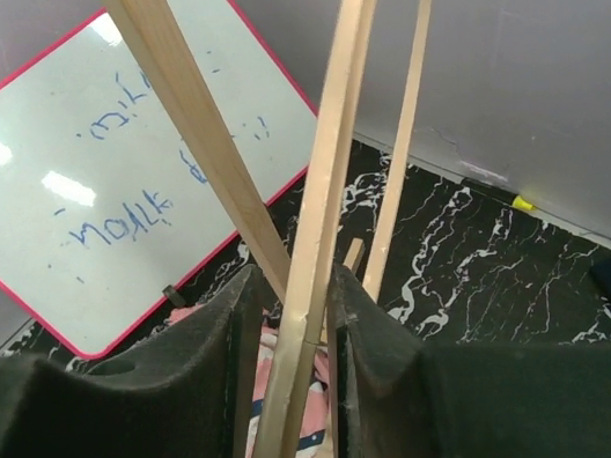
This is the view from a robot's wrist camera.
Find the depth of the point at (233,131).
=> 626 millimeters
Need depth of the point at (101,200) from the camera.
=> 583 millimeters
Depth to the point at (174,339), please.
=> 88 millimeters
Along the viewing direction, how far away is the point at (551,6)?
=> 438 millimeters
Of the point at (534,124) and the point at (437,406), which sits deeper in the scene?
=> The point at (534,124)
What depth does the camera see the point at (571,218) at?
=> 596 millimeters
